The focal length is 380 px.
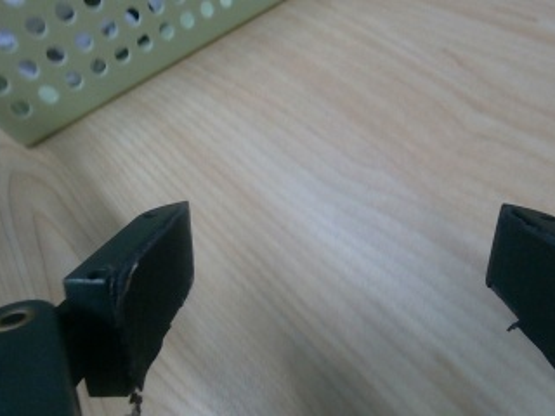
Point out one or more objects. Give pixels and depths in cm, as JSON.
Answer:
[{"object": "basket", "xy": [92, 59], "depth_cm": 21.1}]

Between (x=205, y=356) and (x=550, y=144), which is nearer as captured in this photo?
(x=205, y=356)

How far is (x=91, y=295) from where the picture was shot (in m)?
0.07

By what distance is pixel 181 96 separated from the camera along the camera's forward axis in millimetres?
227

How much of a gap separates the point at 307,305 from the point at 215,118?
0.392ft

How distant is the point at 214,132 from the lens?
0.669 feet

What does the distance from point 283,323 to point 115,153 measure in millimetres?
133

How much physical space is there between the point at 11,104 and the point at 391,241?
0.20m

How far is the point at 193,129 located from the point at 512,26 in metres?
0.20

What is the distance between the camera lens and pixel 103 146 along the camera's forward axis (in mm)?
212

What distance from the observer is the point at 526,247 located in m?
0.08

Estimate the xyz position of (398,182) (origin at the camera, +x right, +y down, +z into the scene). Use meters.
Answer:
(0.054, -0.011, 0.165)

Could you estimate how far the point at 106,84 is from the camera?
225 mm

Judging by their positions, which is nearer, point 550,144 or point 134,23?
point 550,144

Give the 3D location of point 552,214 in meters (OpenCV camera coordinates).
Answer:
(0.111, 0.002, 0.144)

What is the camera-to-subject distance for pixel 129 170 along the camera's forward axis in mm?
197

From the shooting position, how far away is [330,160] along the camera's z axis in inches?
7.06

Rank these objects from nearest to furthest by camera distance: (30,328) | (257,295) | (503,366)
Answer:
(30,328) < (503,366) < (257,295)
